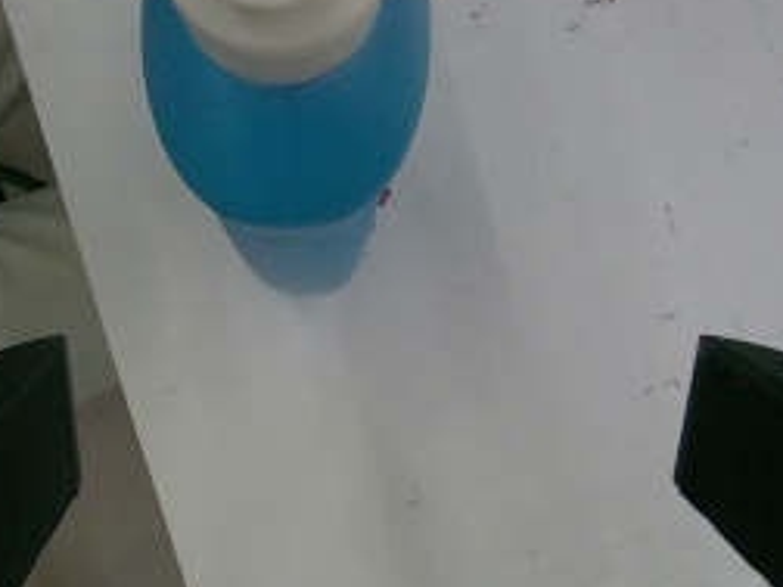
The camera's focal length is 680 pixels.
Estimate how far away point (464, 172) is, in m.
0.282
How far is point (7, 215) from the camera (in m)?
0.444
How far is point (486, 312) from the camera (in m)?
0.280
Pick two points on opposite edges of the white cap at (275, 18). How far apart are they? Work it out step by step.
Actual span ≈ 2.7 cm
Endpoints: (184, 18), (374, 18)
Span in the image = 374 − 184 = 190 px
